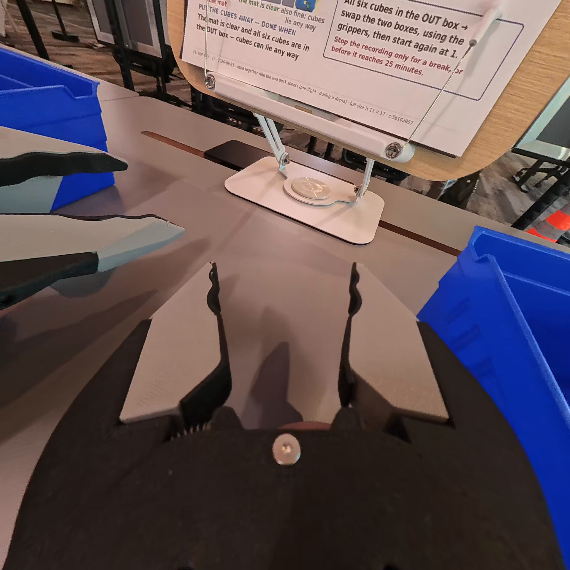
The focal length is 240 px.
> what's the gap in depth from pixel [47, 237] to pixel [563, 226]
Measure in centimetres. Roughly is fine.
Approx. 113 centimeters.
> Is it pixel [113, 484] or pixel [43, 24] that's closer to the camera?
Pixel [113, 484].
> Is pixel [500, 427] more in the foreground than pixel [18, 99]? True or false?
True.
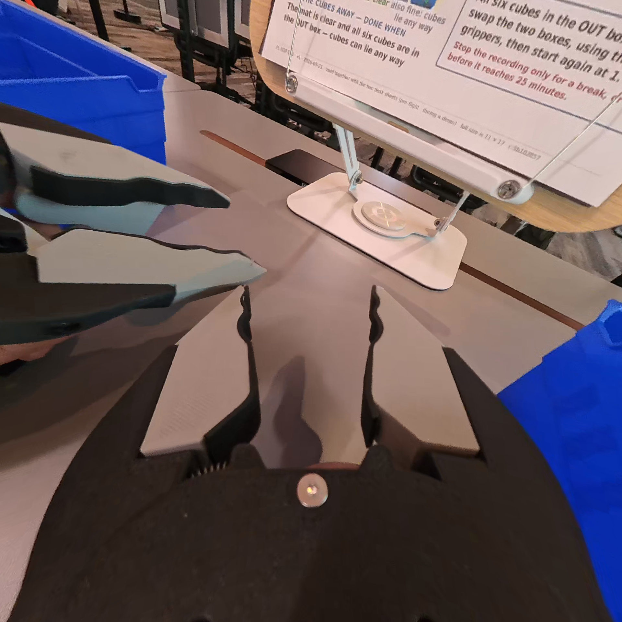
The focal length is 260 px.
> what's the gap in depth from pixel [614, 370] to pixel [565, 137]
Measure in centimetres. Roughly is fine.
Approx. 3 centimeters.
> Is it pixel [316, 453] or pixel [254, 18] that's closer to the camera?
Pixel [316, 453].
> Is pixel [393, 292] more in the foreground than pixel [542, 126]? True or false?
False.
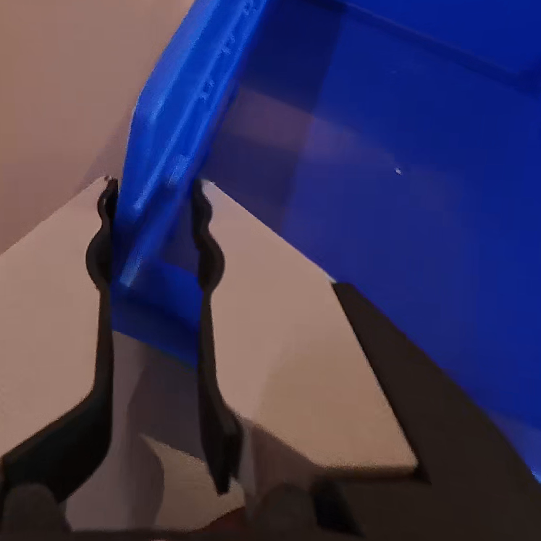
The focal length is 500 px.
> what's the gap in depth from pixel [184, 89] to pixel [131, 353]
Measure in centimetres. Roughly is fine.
Approx. 6 centimeters.
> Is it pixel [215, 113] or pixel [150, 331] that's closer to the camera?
Pixel [150, 331].
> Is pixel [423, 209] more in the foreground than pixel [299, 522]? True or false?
False.
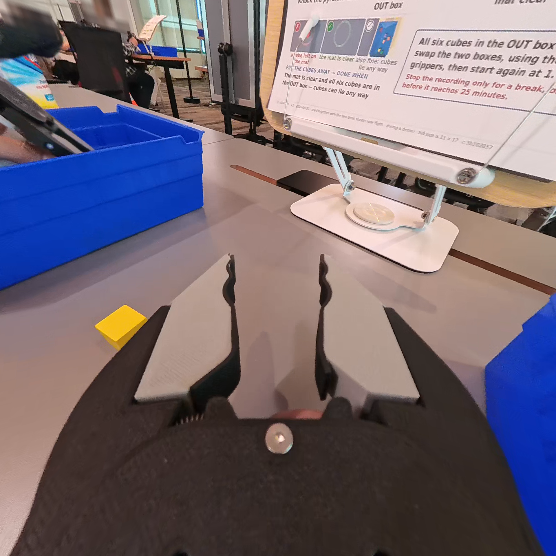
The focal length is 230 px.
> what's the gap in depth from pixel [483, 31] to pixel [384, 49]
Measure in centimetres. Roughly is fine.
Approx. 4 centimeters.
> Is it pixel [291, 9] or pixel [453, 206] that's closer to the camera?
Pixel [291, 9].
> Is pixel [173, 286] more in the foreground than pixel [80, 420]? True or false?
False.
